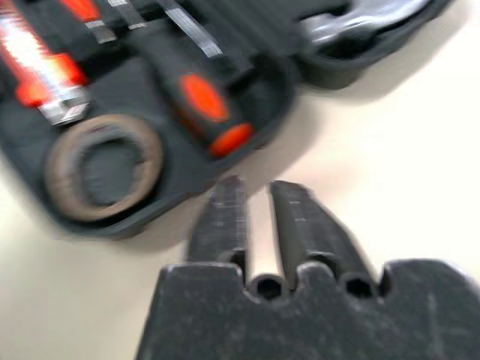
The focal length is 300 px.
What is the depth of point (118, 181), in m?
0.15
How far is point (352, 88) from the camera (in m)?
0.18
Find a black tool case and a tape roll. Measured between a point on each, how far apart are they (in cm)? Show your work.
Black tool case: at (262, 40), depth ≈ 16.2 cm
Tape roll: at (65, 187), depth ≈ 13.9 cm
Offset across the image ≈ 12.4 cm
Depth offset = 16.2 - 13.9 = 2.3 cm
Total distance = sqrt(offset across the image^2 + depth offset^2) = sqrt(12.4^2 + 2.3^2) = 12.6 cm
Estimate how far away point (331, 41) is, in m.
0.17
